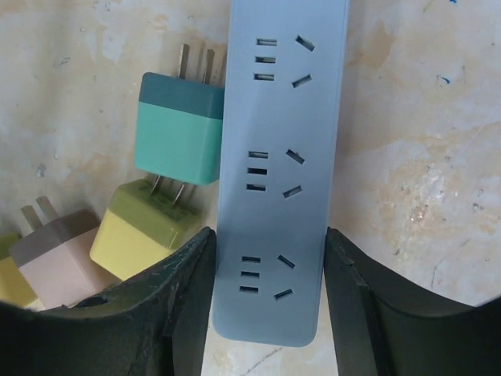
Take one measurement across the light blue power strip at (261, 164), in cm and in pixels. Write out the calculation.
True size: about 4.1 cm
Edges: (221, 161), (333, 170)
Size in the image = sqrt((333 - 221)^2 + (170 - 161)^2) = 112 px
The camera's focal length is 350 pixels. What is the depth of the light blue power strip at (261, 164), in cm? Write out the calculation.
Distance = focal length * true size / size in the image = 350 * 4.1 / 112 = 12.8 cm
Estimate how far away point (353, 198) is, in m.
0.17
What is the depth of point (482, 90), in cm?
15.4
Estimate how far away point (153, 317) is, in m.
0.07
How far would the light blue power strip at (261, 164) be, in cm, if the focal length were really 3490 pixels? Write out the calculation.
Distance = focal length * true size / size in the image = 3490 * 4.1 / 112 = 127.8 cm
